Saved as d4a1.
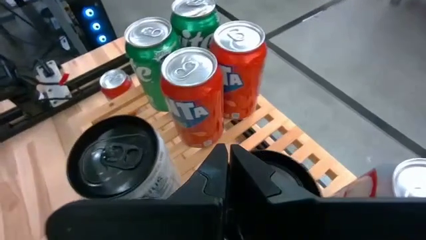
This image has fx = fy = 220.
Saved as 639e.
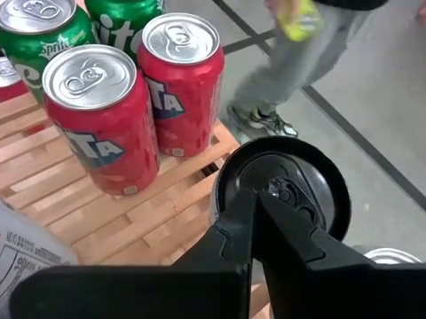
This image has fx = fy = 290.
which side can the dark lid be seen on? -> Right
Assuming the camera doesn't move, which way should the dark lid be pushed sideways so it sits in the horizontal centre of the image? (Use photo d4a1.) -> Right
